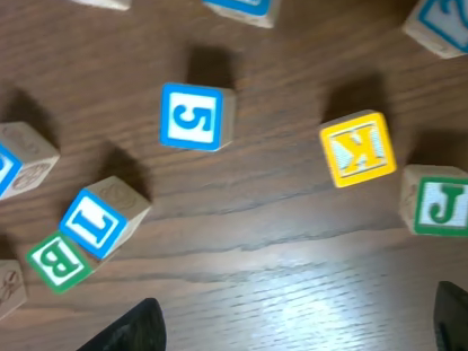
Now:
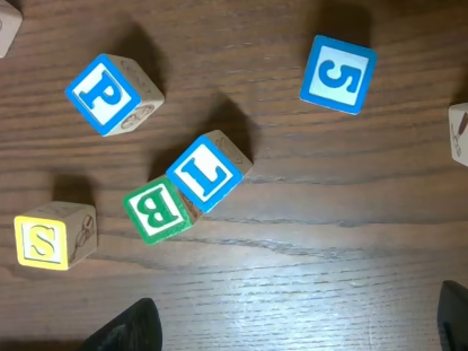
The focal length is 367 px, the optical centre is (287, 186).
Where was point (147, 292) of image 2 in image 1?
[81, 333]
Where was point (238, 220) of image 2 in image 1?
[149, 256]
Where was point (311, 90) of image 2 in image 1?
[170, 135]
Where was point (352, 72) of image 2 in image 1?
[204, 113]
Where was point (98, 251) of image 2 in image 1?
[30, 300]
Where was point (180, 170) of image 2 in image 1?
[71, 223]
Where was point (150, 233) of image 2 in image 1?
[57, 283]
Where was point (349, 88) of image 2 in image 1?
[204, 127]
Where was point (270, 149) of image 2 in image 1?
[164, 187]
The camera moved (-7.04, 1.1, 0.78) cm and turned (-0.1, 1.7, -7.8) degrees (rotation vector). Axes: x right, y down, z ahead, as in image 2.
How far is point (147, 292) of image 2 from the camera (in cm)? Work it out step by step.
Same point in image 1: (81, 333)
Lens distortion: small
Corrected for the turn = (81, 333) rotated by (0.1, -1.7, 7.8) degrees = (48, 304)
Shift in x = 48 − 147 = -99 px
Pixels from centre = 48 − 287 = -239 px
Depth = (focal length × move right − pixels from centre × move ahead) / shift = (367 × (-7.04) − (-239) × 0.78) / (-99) = (-2583.68 − (-186.42)) / (-99) = -2397.26 / (-99) = 24.2 cm
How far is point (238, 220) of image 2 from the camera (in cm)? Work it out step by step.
Same point in image 1: (149, 256)
Lens distortion: small
Corrected for the turn = (149, 256) rotated by (0.1, -1.7, 7.8) degrees = (128, 236)
Shift in x = 128 − 238 = -110 px
Pixels from centre = 128 − 287 = -159 px
Depth = (focal length × move right − pixels from centre × move ahead) / shift = (367 × (-7.04) − (-159) × 0.78) / (-110) = (-2583.68 − (-124.02)) / (-110) = -2459.66 / (-110) = 22.4 cm
